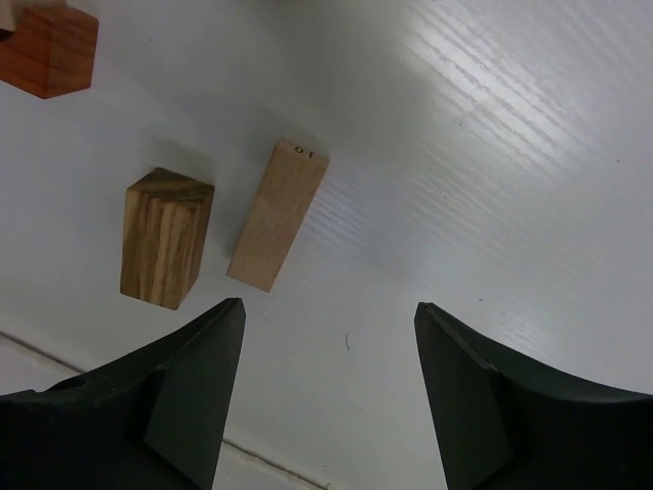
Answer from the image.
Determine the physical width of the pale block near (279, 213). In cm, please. 2.4 centimeters or so.
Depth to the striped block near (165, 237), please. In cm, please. Close to 18.1 centimeters.
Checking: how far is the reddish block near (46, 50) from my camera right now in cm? The reddish block near (46, 50) sits about 14.5 centimeters away.
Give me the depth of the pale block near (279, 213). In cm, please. I'd say 18.7 centimeters.
